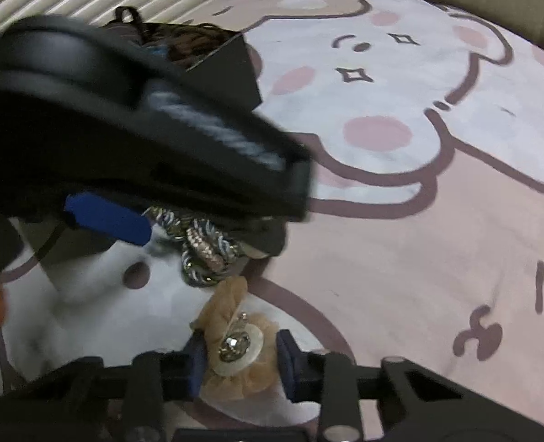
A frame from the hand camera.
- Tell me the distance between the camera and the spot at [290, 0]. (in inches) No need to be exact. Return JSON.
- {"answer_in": 16}
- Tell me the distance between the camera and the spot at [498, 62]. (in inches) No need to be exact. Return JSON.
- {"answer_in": 11}
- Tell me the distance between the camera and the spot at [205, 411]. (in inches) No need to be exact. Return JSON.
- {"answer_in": 6}
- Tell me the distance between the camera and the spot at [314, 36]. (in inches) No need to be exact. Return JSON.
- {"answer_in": 13}
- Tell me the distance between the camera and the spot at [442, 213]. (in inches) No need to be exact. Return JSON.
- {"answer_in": 8}
